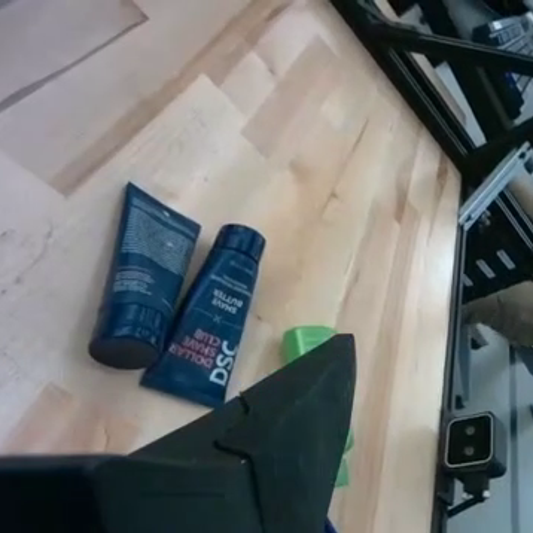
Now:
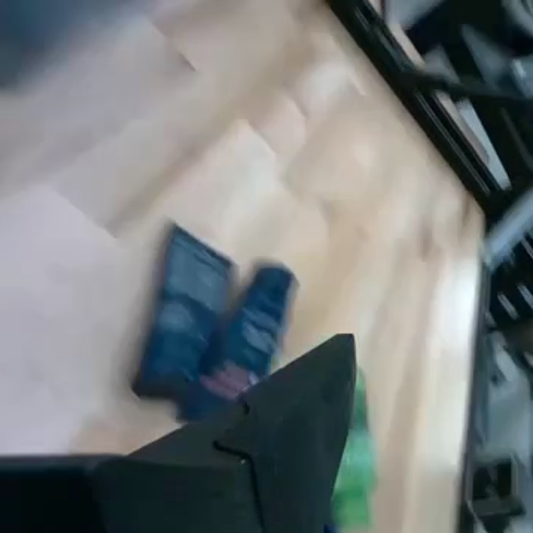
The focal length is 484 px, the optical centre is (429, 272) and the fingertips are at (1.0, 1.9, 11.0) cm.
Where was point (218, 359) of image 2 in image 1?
[184, 325]
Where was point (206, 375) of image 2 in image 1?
[172, 341]
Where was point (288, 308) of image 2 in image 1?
[258, 273]
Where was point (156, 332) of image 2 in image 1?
[116, 297]
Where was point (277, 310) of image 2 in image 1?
[248, 275]
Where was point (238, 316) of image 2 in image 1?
[206, 281]
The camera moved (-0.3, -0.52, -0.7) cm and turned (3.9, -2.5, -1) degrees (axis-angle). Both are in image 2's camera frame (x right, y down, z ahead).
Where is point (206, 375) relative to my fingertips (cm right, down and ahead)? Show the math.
Same point in image 1: (172, 341)
Lens distortion: small
Without the rotation = (172, 341) rotated by (-3.9, 2.5, 1) degrees = (194, 369)
Shift in x = 194 − 206 = -12 px
Pixels from centre = 194 − 429 = -235 px
Depth = (focal length × move right − pixels from centre × move ahead) ÷ shift = (484 × (-0.3) − (-235) × (-0.7)) ÷ (-12) = (-145.2 − 164.5) ÷ (-12) = -309.7 ÷ (-12) = 25.8 cm
Right of the camera ≈ -12.0 cm
Down from the camera ≈ 5.6 cm
From the fingertips = (right, down, depth) − fingertips = (-12.0, 5.6, 25.8) − (1.0, 1.9, 11.0) = (-13.0, 3.7, 14.8) cm
Is that point where the fingertips would close? no
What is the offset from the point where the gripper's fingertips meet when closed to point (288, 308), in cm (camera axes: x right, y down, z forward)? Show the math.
Same point in image 1: (258, 273)
Lens distortion: small
Without the rotation = (258, 273) rotated by (-3.9, 2.5, 1) degrees = (281, 303)
Shift in x = 281 − 288 = -7 px, too small to triangulate
Depth ≈ 30.1 cm
Right of the camera = (x − centre x) × depth ÷ focal length = (288 − 429) × 30.1 ÷ 484 = -8.8 cm
Down from the camera = (y − centre y) × depth ÷ focal length = (308 − 272) × 30.1 ÷ 484 = 2.2 cm
From the fingertips = (right, down, depth) − fingertips = (-8.8, 2.2, 30.1) − (1.0, 1.9, 11.0) = (-9.8, 0.3, 19.1) cm
Is that point where the fingertips would close? no
